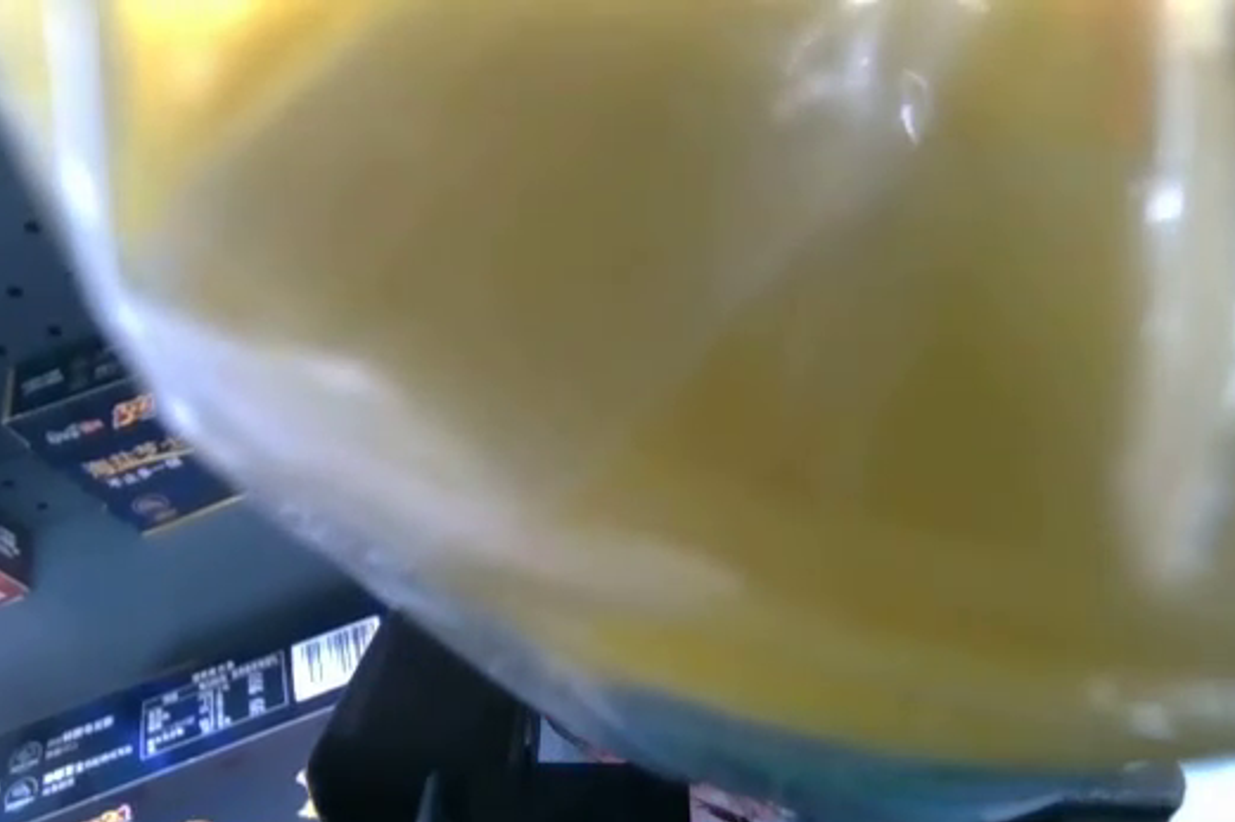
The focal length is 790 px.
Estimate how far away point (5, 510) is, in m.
0.406
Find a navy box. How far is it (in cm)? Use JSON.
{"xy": [79, 413], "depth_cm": 34.4}
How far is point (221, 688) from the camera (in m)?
0.250
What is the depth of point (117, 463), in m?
0.371
